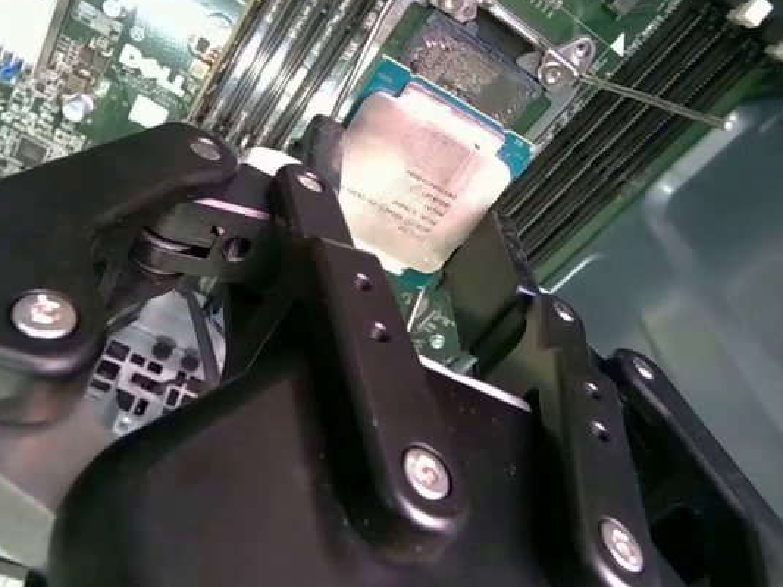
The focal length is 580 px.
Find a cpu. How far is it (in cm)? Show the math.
Position in the image: (420, 187)
Edges: (344, 136), (480, 218)
Apparent size = √((480 − 344)² + (218 − 136)²) = 159 px
Physical size ≈ 4.1 cm
Depth = focal length × physical size ÷ apparent size = 580 × 4.1 ÷ 159 = 15.0 cm
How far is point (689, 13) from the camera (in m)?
0.198
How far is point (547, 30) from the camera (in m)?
0.208
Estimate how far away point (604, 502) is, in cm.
7.2
